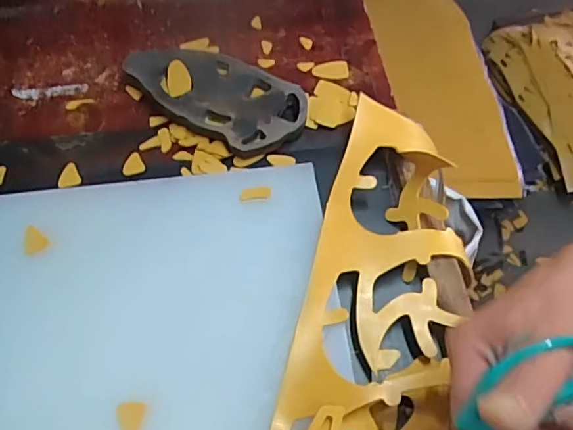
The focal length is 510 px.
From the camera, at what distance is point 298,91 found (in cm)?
60.8

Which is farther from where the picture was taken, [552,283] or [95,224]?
[95,224]

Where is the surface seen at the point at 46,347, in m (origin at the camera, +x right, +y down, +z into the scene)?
(-0.230, 0.127, 0.488)

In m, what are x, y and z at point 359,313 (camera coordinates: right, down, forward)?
(0.068, 0.092, 0.474)

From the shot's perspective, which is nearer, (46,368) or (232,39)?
(46,368)

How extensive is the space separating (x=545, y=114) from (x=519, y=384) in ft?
4.984

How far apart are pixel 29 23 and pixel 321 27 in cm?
39.9

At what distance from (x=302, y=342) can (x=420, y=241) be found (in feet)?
0.508

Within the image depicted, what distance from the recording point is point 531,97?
5.216ft

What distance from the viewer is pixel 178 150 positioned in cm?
58.8

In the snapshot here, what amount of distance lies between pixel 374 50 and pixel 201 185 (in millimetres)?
309

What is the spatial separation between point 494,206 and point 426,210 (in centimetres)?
86.3

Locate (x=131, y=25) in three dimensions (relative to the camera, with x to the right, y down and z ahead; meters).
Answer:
(-0.215, -0.264, 0.708)

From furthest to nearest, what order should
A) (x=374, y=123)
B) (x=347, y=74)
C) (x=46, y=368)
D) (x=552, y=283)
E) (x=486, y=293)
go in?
(x=486, y=293) > (x=347, y=74) > (x=374, y=123) > (x=46, y=368) > (x=552, y=283)

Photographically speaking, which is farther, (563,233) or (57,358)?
(563,233)

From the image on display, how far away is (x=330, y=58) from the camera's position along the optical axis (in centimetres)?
66.6

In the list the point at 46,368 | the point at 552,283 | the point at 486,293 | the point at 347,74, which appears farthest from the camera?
the point at 486,293

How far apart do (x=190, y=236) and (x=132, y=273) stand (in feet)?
0.232

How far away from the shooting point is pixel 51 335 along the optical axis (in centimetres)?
49.2

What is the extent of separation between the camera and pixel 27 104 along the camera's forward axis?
0.628 m

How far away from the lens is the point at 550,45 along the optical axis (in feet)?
5.301

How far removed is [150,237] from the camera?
1.736ft

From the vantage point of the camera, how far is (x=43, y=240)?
0.500 m
